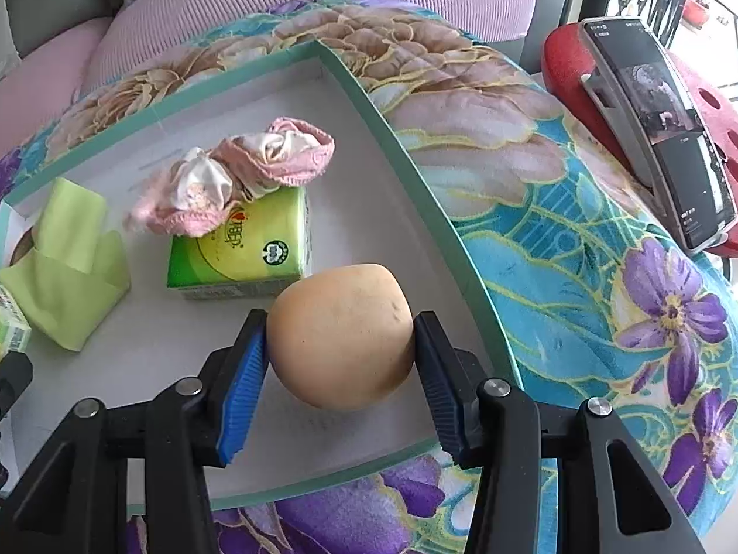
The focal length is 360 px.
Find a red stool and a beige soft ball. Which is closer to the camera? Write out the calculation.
Red stool: pixel (564, 62), depth ≈ 24.4 cm
Beige soft ball: pixel (339, 332), depth ≈ 10.3 cm
Compare the depths: 10.3 < 24.4
Closer: beige soft ball
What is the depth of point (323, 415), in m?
0.128
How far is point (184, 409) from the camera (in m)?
0.067
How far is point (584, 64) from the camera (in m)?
0.243
